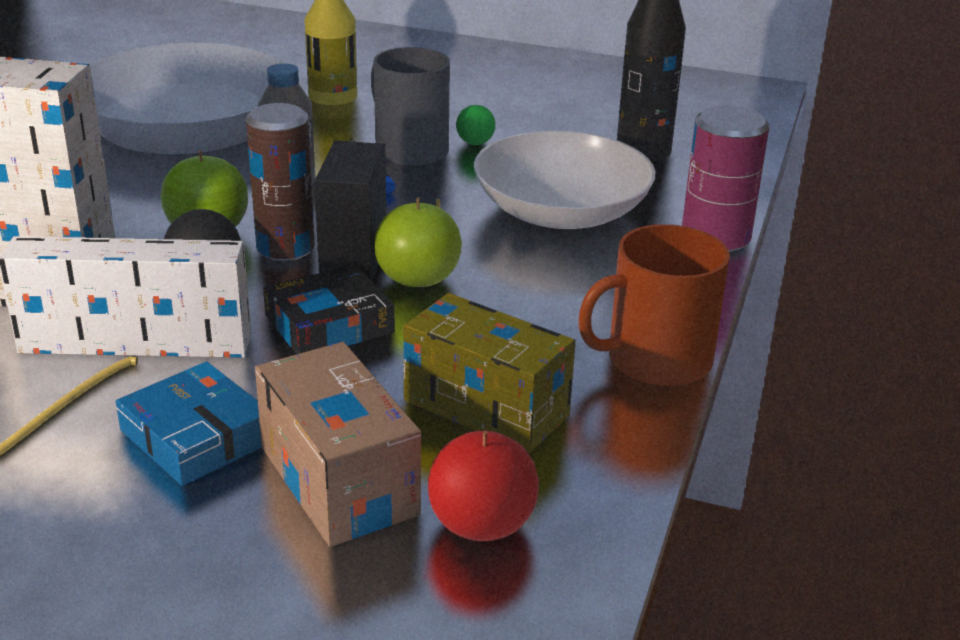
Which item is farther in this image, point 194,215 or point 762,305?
point 762,305

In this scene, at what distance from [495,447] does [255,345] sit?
0.292m

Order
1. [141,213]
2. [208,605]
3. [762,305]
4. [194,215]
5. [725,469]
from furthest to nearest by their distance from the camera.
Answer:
[725,469], [762,305], [141,213], [194,215], [208,605]

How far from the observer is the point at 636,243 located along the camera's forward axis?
99.5 cm

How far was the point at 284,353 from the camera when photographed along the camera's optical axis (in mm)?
1004

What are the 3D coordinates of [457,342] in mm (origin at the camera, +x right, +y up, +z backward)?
(-16, -16, -899)

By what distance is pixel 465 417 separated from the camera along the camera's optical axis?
923mm

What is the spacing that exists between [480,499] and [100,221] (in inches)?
17.62

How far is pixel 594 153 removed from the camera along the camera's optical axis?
1.273 metres

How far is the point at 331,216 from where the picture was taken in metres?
1.064

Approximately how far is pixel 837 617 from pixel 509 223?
2.785ft

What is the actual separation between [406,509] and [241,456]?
5.36 inches

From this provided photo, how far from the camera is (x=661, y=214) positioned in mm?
1227

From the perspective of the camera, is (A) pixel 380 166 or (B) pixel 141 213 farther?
(B) pixel 141 213

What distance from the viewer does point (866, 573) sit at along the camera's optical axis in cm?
178.6

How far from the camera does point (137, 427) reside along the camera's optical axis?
2.904 ft

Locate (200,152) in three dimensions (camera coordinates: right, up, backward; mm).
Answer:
(-252, 151, -1128)
